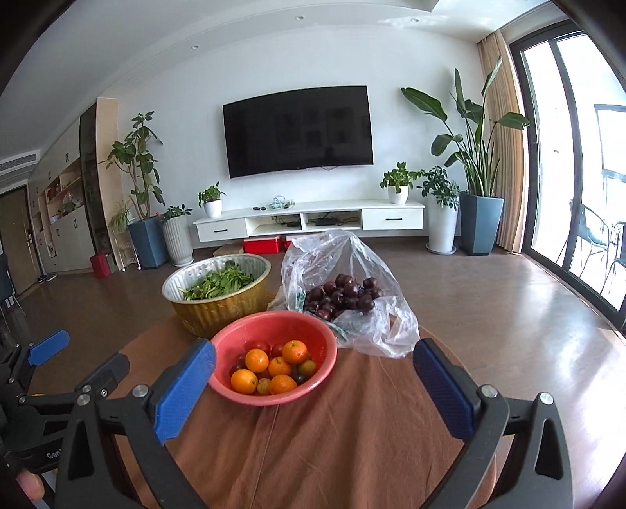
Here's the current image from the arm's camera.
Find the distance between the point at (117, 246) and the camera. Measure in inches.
Roughly 86.8 in from the viewpoint.

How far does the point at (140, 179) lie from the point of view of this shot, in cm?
Roughly 203.7 cm.

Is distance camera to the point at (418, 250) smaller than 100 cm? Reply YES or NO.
NO

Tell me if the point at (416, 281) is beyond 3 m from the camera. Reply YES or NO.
NO

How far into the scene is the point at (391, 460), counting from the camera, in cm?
Depth: 20.3 cm.

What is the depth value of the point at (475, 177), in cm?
Its depth is about 158.6 cm.

